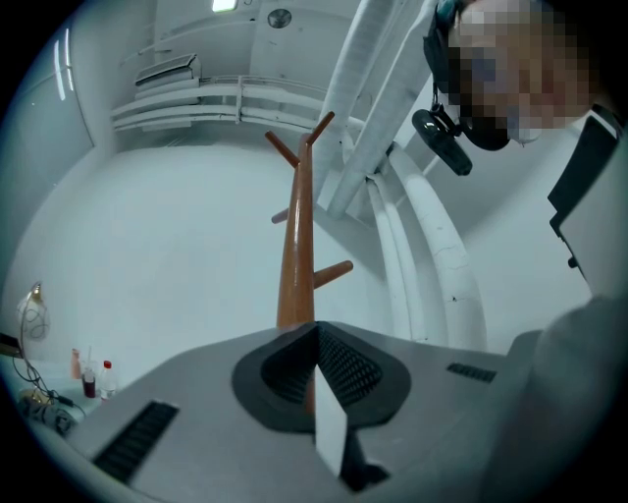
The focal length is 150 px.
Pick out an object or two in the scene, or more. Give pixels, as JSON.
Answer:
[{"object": "pole", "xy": [293, 264]}]

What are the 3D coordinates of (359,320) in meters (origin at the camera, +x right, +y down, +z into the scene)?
(0.219, 0.348, 0.662)

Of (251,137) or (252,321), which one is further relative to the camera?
(251,137)

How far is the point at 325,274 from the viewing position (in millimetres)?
143

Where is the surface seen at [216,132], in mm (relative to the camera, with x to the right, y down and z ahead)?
(-1137, -1358, 1250)

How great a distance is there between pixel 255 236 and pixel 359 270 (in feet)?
1.979

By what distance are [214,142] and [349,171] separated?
1.432 metres

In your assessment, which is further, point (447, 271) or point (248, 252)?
point (248, 252)

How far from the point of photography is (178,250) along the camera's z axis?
57.5 centimetres

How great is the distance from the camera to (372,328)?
0.655m

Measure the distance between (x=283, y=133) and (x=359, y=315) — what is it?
1969 mm

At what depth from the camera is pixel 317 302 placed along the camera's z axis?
0.659 metres

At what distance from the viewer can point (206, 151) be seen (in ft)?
3.371

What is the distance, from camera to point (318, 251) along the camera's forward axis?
805mm

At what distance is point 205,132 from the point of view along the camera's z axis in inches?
47.69

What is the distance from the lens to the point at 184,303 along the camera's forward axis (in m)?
0.479

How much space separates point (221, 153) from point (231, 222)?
0.861 metres

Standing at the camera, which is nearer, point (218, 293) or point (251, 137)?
point (218, 293)
